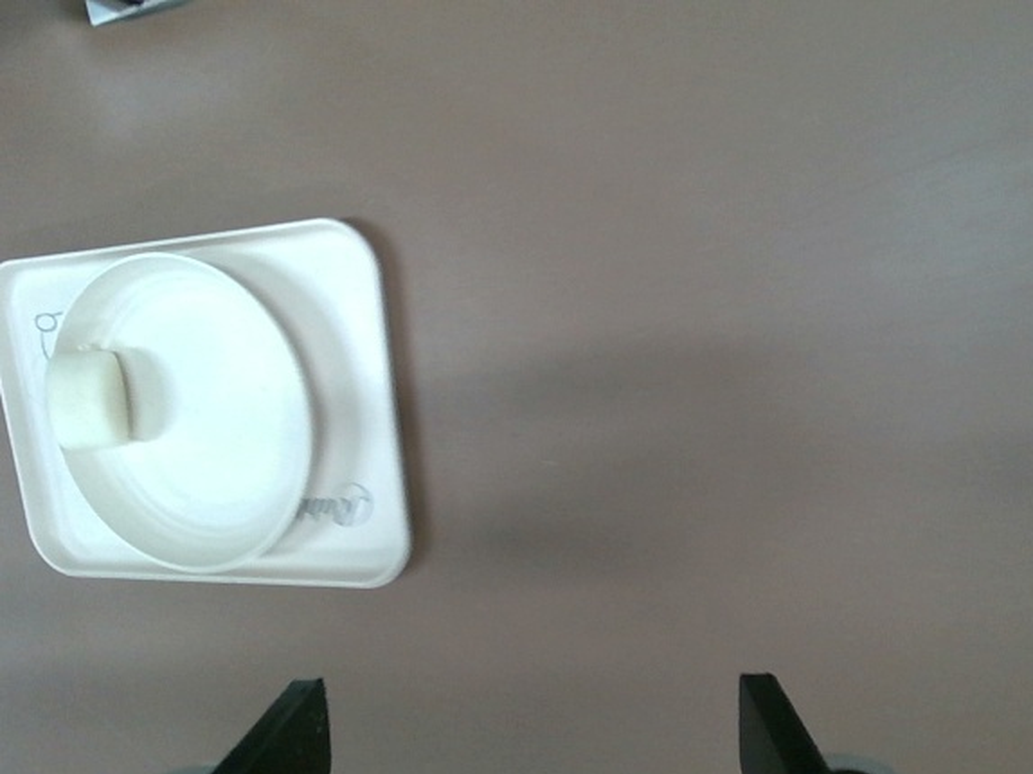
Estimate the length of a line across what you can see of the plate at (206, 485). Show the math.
Real size ≈ 20.5 cm
Edge pixels: (172, 254), (198, 570)
Apparent size = √((198 - 172)² + (570 - 254)²) = 317 px
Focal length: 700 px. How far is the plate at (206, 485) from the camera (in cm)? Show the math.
Distance = focal length · real size / apparent size = 700 · 20.5 / 317 = 45.3 cm
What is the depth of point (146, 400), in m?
0.447
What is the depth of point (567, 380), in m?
0.383
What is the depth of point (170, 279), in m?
0.418
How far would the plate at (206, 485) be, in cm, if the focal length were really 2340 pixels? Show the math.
Distance = focal length · real size / apparent size = 2340 · 20.5 / 317 = 151.3 cm
